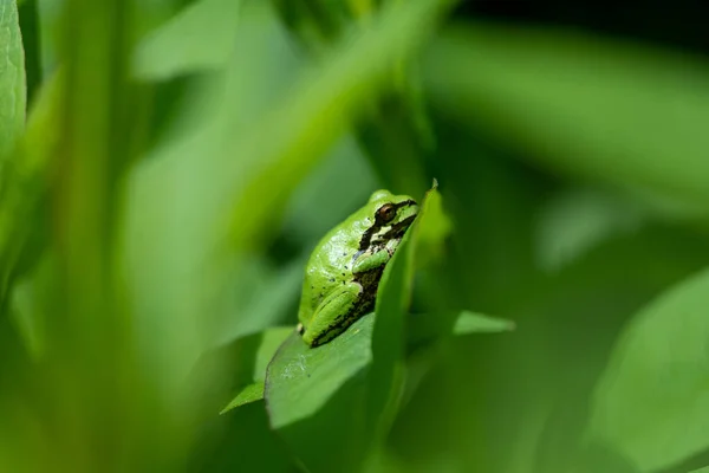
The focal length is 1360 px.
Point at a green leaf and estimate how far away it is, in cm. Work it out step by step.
Pixel: (398, 311)
Edge pixels: (375, 441), (434, 181)
Span in pixels = √((434 - 375)² + (441 - 181)²) = 267 px
Physical span ≈ 4.8 cm
Distance = focal length × physical span / span in pixels = 1360 × 4.8 / 267 = 24.4 cm
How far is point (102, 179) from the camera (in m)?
0.278
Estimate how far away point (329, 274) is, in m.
0.292
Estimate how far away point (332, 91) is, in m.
0.330
